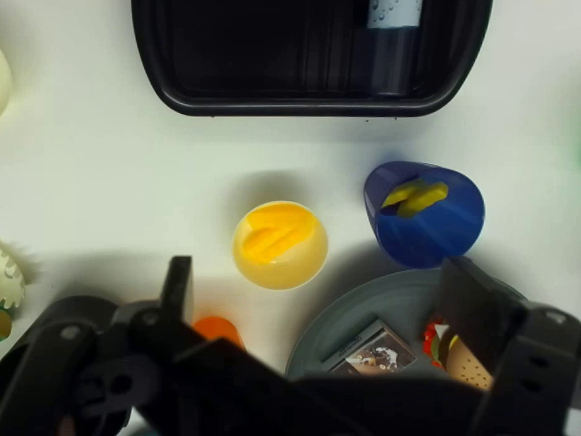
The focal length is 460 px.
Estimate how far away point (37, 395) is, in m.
0.089
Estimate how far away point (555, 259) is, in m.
0.427
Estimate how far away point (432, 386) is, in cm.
9.4
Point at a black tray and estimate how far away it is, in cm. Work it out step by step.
Position in the image: (248, 104)
Opposite edges: (138, 51), (479, 51)
Size in pixels = 479 - 138 = 341 px
Real size ≈ 25.1 cm
Distance from the camera = focal length × real size / size in pixels = 460 × 25.1 / 341 = 33.9 cm
